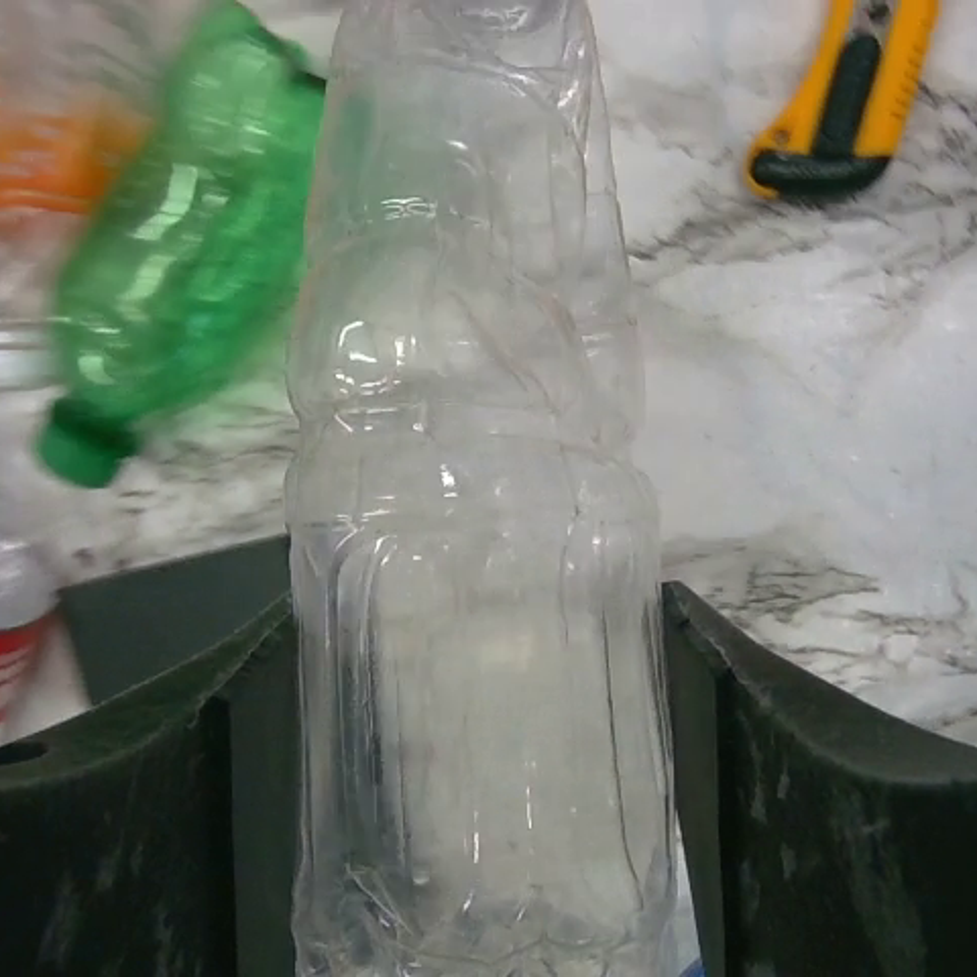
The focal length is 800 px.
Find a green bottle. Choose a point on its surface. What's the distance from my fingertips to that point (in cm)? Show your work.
Where the fingertips would meet: pixel (502, 599), depth ≈ 14.9 cm
Green bottle: pixel (182, 275), depth ≈ 23.3 cm
Ahead = object depth − fingertip depth = 23.3 − 14.9 = 8.4 cm
Right of the fingertips ≈ -9.7 cm
Down from the fingertips ≈ -8.4 cm
Straight-line distance = √(ahead² + right² + down²) = √(8.4² + (-9.7)² + (-8.4)²) = 15.3 cm
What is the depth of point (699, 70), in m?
0.243
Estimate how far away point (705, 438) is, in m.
0.256
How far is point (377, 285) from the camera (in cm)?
14.9
